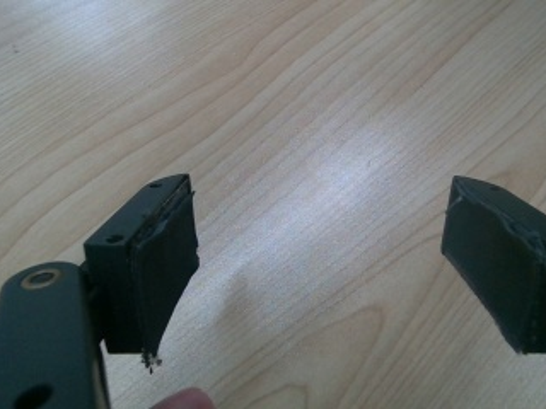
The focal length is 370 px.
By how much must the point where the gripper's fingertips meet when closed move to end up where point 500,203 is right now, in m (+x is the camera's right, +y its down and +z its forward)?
(0.041, 0.004, -0.025)

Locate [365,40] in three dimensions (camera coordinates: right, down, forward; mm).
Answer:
(47, -83, 184)

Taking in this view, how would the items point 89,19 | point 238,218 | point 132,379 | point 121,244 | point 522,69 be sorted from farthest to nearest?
point 89,19 > point 522,69 > point 238,218 > point 132,379 > point 121,244

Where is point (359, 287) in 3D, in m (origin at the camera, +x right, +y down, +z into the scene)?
(0.032, 0.031, 0.135)

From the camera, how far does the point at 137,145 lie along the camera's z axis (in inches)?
6.56

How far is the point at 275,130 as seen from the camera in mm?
165

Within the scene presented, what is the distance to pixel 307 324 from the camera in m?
0.131

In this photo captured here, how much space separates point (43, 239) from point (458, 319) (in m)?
0.161

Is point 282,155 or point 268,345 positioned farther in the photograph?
point 282,155

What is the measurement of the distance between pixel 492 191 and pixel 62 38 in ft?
0.695

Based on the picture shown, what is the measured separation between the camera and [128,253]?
77 mm

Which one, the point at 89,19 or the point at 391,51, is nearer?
the point at 391,51

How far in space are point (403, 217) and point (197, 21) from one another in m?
0.146

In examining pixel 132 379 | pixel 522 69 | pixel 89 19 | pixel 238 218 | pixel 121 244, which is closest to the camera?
pixel 121 244

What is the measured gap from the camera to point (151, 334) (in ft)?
0.278

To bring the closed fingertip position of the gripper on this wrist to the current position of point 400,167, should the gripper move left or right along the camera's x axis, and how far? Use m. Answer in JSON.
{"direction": "right", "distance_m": 0.042}

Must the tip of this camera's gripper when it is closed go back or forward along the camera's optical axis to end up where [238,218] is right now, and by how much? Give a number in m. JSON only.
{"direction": "forward", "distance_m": 0.042}

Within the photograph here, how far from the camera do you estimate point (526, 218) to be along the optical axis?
0.247 ft

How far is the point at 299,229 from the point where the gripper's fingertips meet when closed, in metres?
0.041

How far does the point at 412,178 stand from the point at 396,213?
0.018 metres

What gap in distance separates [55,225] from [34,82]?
0.080 metres

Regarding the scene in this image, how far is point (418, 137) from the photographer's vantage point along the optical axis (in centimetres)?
15.9

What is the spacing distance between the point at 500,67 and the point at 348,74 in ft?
0.243

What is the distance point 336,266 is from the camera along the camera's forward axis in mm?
139

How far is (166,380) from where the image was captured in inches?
5.02

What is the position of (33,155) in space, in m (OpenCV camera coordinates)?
(-0.104, -0.021, 0.168)

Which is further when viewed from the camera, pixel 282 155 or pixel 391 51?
pixel 391 51
